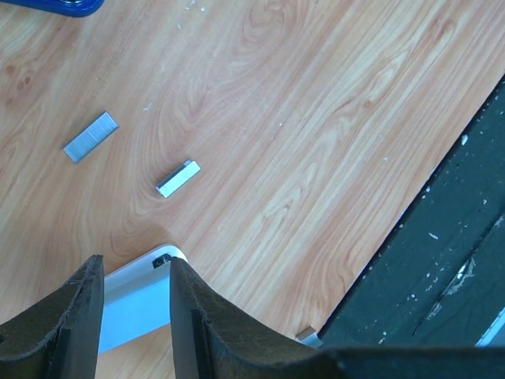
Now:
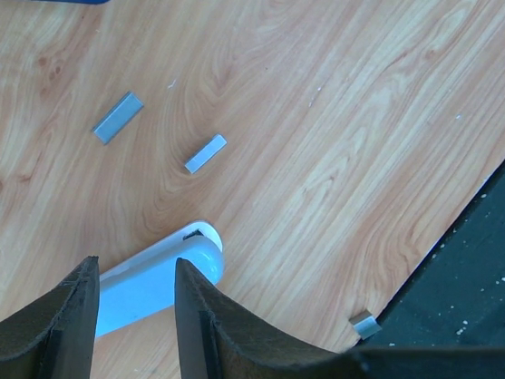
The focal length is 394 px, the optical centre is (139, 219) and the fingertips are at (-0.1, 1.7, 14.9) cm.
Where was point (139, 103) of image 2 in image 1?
[114, 123]
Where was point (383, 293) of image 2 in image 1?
[324, 310]
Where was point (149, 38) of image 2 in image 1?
[127, 59]
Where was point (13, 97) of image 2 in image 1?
out of view
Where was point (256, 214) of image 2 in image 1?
[220, 238]
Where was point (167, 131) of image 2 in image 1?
[139, 153]
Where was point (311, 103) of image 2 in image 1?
[273, 137]
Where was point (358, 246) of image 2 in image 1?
[306, 268]
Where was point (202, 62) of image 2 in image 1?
[178, 88]
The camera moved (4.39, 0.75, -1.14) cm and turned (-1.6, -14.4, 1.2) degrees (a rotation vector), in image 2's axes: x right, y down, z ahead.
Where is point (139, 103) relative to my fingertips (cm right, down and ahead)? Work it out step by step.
In image 1: (114, 123)
Lens distortion: small
Without the rotation = (114, 123) rotated by (1.6, 14.4, -1.2) degrees = (212, 109)
Disparity in x = 212 - 139 = 73 px
Pixels from centre = 212 - 139 = 73 px
Depth = (focal length × move right - pixels from centre × move ahead) / disparity = (394 × 4.39 - 73 × (-1.14)) / 73 = (1729.66 - (-83.22)) / 73 = 1812.88 / 73 = 24.8 cm
Right of the camera = (x - centre x) × depth / focal length = (139 - 139) × 24.8 / 394 = 0.0 cm
Down from the camera = (y - centre y) × depth / focal length = (103 - 219) × 24.8 / 394 = -7.3 cm
From the fingertips = (right, down, depth) - fingertips = (0.0, -7.3, 24.8) - (-0.1, 1.7, 14.9) = (0.1, -9.0, 9.9) cm
Between the fingers? no
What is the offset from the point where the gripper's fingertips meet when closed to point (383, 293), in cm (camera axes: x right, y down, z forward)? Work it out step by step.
In image 1: (324, 310)
Lens distortion: small
Without the rotation = (324, 310) rotated by (1.6, 14.4, -1.2) degrees = (465, 307)
Disparity in x = 465 - 383 = 82 px
Pixels from centre = 465 - 139 = 326 px
Depth = (focal length × move right - pixels from centre × move ahead) / disparity = (394 × 4.39 - 326 × (-1.14)) / 82 = (1729.66 - (-371.64)) / 82 = 2101.3 / 82 = 25.6 cm
Right of the camera ≈ 16.1 cm
Down from the camera ≈ 4.9 cm
From the fingertips = (right, down, depth) - fingertips = (16.1, 4.9, 25.6) - (-0.1, 1.7, 14.9) = (16.2, 3.2, 10.7) cm
Between the fingers? no
